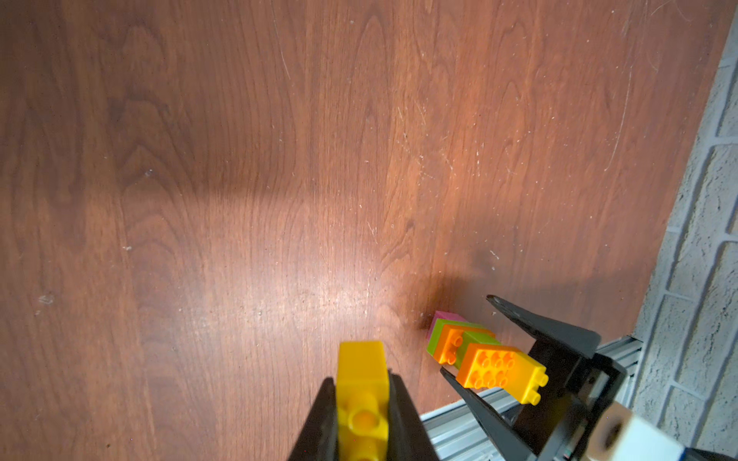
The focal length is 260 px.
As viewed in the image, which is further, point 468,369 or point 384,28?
point 468,369

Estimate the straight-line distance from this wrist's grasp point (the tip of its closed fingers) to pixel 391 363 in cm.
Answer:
17.5

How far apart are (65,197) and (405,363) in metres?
0.28

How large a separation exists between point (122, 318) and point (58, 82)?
121 mm

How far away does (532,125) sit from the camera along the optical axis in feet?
0.88

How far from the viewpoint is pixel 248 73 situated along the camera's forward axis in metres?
0.16

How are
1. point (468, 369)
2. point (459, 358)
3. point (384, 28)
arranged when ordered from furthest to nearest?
point (459, 358)
point (468, 369)
point (384, 28)

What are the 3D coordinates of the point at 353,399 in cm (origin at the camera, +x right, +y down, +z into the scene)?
(-0.3, 4.0, 6.9)

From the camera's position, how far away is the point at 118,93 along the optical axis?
0.442 ft

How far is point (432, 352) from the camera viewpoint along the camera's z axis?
0.815 feet

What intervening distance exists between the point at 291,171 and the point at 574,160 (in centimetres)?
33.3

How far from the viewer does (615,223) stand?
385 mm

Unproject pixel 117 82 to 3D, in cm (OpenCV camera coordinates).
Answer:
(-12.7, -7.6, 13.4)

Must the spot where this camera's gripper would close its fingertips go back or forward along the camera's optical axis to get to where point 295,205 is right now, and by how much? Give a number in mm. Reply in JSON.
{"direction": "forward", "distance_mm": 89}

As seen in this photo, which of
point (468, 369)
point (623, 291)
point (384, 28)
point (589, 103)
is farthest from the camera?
point (623, 291)

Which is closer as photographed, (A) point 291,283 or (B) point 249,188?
(B) point 249,188

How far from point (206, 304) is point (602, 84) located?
45.6 cm

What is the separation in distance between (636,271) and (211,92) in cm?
65.8

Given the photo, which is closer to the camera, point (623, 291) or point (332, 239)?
point (332, 239)

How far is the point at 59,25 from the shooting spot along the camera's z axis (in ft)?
0.40

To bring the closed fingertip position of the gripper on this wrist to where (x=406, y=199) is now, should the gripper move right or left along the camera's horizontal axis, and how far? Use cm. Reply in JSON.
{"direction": "right", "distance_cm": 3.7}

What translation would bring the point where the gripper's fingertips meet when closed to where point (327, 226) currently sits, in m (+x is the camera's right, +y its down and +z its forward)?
(-0.028, -0.059, 0.103)

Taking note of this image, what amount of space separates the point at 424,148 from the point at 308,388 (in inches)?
8.54

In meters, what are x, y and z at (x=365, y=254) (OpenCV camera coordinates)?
(0.002, 0.013, 0.217)

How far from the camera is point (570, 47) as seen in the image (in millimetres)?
267

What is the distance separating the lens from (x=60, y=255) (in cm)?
13.9

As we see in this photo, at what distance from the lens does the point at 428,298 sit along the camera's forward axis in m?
0.26
